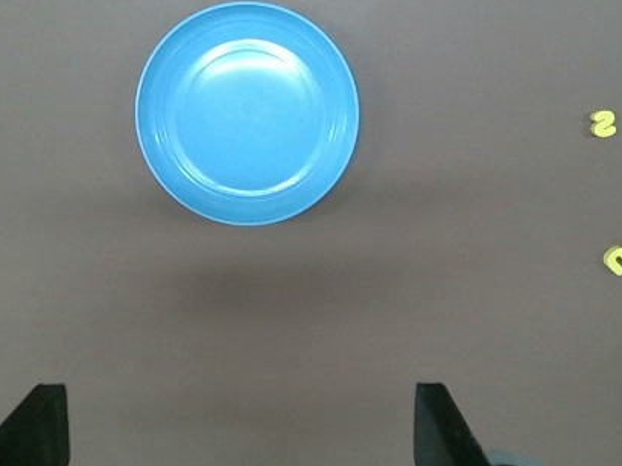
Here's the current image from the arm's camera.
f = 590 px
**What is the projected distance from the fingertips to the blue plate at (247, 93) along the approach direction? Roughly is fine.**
38 cm

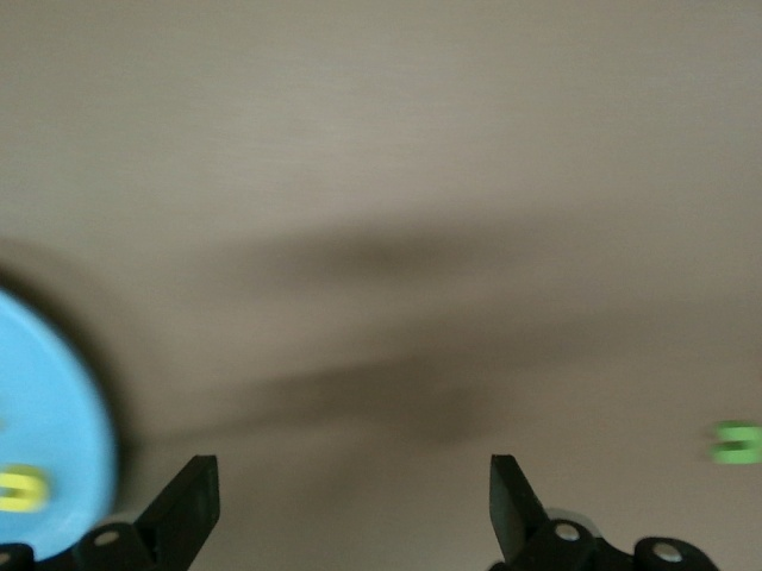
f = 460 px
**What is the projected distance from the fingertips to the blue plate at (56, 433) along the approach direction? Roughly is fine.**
7 cm

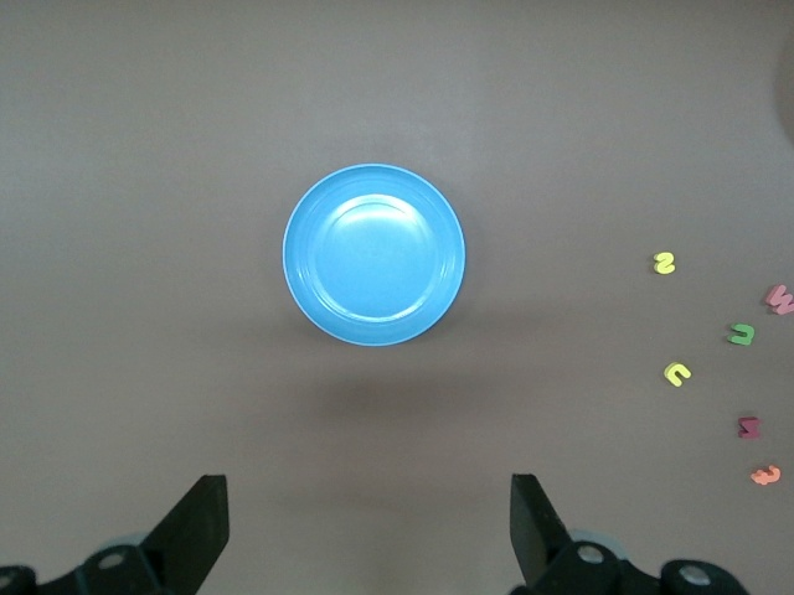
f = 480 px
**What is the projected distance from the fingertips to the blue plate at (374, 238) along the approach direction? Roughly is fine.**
38 cm

